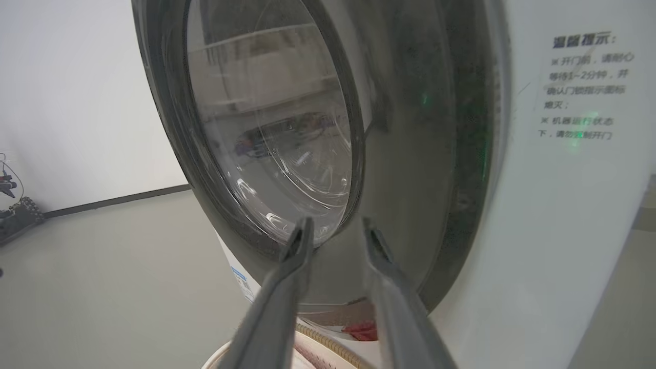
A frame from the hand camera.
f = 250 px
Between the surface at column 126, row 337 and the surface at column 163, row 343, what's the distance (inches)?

5.5 inches

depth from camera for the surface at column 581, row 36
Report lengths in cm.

12.2 centimeters

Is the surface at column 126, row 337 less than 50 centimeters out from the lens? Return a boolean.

False

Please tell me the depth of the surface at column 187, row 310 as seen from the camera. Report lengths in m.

0.791 meters

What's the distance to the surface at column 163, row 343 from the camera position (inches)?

27.0 inches

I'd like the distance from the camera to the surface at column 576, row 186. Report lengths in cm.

15.4 centimeters

